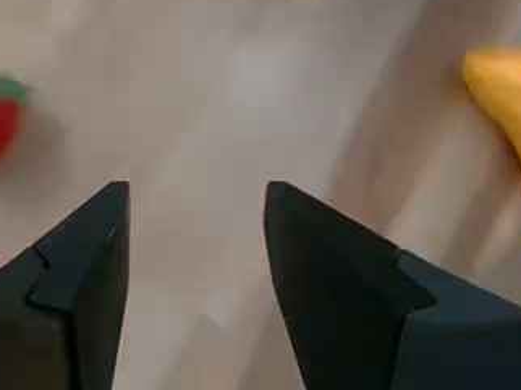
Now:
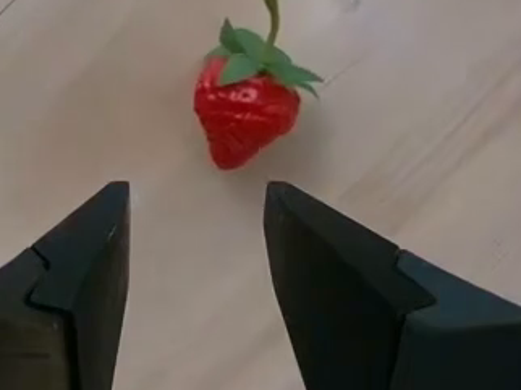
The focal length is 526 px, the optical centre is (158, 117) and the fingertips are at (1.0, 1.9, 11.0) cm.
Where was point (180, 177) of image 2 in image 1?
out of view
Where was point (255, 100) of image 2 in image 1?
out of view
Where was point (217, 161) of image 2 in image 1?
out of view
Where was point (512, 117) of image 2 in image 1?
[199, 97]
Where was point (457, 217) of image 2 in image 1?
[176, 180]
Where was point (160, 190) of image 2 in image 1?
out of view
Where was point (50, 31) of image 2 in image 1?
out of view
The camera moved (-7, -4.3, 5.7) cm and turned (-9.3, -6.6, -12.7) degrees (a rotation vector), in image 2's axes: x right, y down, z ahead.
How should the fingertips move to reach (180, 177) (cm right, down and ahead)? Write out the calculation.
Same point in image 1: out of view, so can't triangulate
Estimated depth ≈ 17.4 cm
Right of the camera = (x - centre x) × depth / focal length = (180 - 158) × 17.4 / 526 = 0.7 cm
Down from the camera = (y - centre y) × depth / focal length = (177 - 117) × 17.4 / 526 = 2.0 cm
Offset = (right, down, depth) - fingertips = (0.7, 2.0, 17.4) - (1.0, 1.9, 11.0) = (-0.3, 0.1, 6.4) cm
Would closing now pinch that exact spot? no
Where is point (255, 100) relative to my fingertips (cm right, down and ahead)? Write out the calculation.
Same point in image 1: out of view, so can't triangulate
Estimated depth ≈ 14.9 cm
Right of the camera = (x - centre x) × depth / focal length = (255 - 158) × 14.9 / 526 = 2.7 cm
Down from the camera = (y - centre y) × depth / focal length = (100 - 117) × 14.9 / 526 = -0.5 cm
Offset = (right, down, depth) - fingertips = (2.7, -0.5, 14.9) - (1.0, 1.9, 11.0) = (1.7, -2.4, 3.9) cm
Would closing now pinch that exact spot? no
